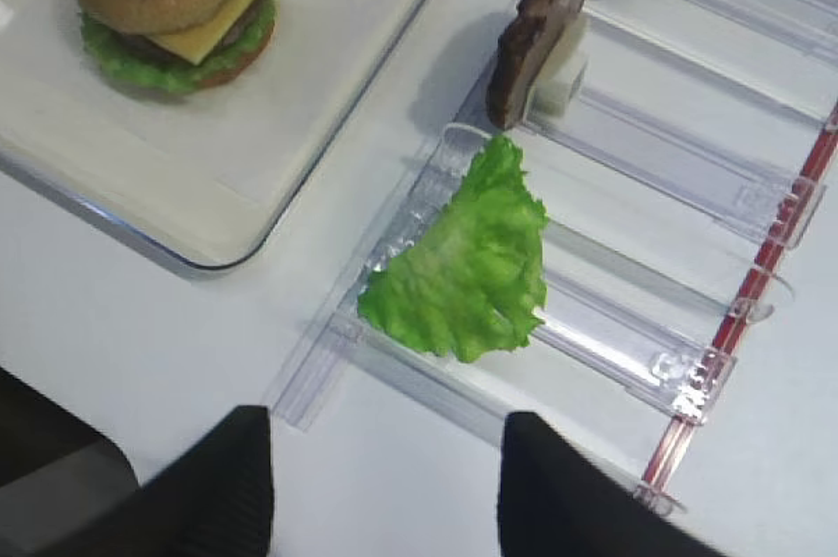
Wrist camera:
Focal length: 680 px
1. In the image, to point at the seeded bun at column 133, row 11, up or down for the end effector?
It has to go up to point at the seeded bun at column 133, row 11.
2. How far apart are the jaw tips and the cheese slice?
It measures 28.9 centimetres.
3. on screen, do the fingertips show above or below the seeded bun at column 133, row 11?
The fingertips appear below the seeded bun at column 133, row 11 in the image.
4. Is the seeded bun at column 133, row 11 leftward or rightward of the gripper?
It's left for the seeded bun at column 133, row 11.
